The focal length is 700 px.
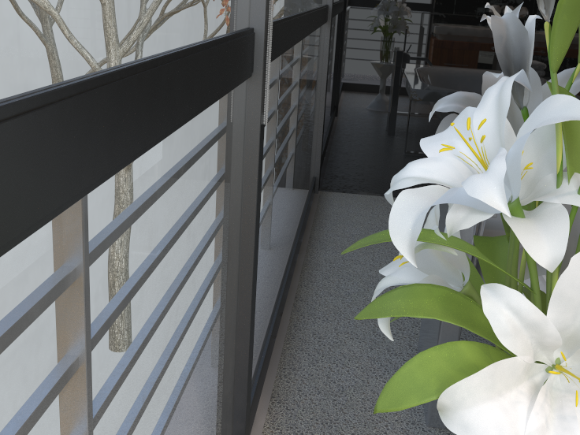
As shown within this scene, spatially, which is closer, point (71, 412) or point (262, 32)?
point (262, 32)

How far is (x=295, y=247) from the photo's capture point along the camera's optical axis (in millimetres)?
2977

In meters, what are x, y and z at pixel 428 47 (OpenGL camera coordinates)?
(0.78, 0.95, -3.87)

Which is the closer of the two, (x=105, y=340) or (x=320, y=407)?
(x=105, y=340)

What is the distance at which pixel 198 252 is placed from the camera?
2.38m

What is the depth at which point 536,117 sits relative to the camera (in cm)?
63

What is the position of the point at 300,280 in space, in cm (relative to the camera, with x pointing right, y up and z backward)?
(4, -26, -291)

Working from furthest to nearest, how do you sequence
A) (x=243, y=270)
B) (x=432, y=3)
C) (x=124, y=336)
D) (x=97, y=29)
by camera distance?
(x=124, y=336) → (x=432, y=3) → (x=97, y=29) → (x=243, y=270)

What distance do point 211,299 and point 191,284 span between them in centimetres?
5

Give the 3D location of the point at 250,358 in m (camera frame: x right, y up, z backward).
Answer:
(-0.09, -0.32, -1.58)

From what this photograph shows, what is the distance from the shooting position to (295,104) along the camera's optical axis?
11.4ft

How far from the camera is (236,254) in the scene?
2.13 m

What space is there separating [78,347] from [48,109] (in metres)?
2.88

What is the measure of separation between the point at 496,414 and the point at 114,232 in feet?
8.87

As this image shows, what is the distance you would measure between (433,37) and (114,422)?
3009 mm

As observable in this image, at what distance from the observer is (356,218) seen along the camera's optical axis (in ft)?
12.2

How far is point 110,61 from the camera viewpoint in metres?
7.93

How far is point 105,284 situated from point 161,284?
0.24 meters

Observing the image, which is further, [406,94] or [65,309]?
[406,94]

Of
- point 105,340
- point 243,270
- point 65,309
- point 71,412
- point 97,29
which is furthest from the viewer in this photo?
point 65,309

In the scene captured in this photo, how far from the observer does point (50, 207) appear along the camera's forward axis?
50 centimetres

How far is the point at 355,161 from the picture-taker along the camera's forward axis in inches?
162

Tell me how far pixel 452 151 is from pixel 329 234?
2755 millimetres
